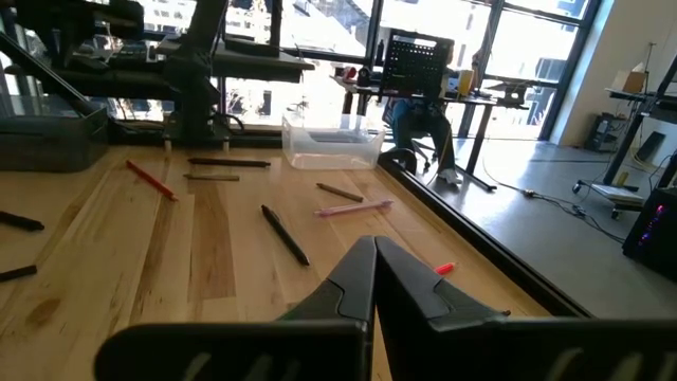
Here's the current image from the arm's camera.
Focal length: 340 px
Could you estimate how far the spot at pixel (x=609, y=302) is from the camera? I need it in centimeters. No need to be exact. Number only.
184

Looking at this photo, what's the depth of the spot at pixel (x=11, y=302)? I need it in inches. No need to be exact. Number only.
11

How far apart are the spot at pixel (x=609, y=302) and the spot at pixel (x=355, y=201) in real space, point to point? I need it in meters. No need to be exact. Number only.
2.00

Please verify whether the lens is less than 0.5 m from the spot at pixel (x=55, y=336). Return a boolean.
True

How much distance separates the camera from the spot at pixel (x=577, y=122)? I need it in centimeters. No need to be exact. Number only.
473

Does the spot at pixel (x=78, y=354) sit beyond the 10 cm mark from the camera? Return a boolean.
True

